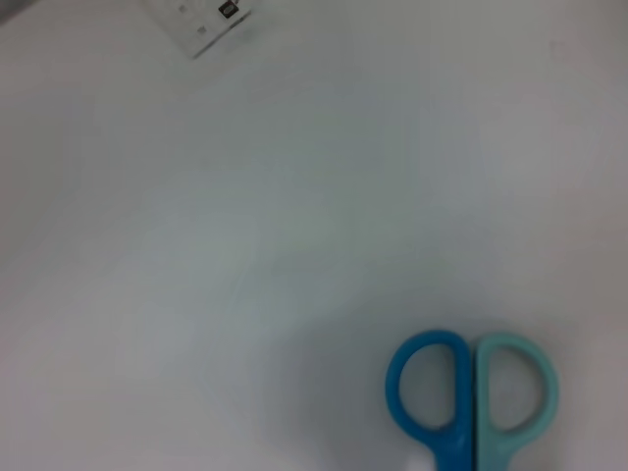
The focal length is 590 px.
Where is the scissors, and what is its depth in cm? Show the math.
Position in the image: (467, 444)
Edges: (387, 400), (557, 400)
Span in the image = 557 - 387 = 170 px
Actual span ≈ 5.2 cm
Depth = focal length · actual span / span in the image = 590 · 5.2 / 170 = 18.0 cm
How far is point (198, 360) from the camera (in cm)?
18.9
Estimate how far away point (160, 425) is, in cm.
18.7
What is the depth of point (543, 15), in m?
0.202
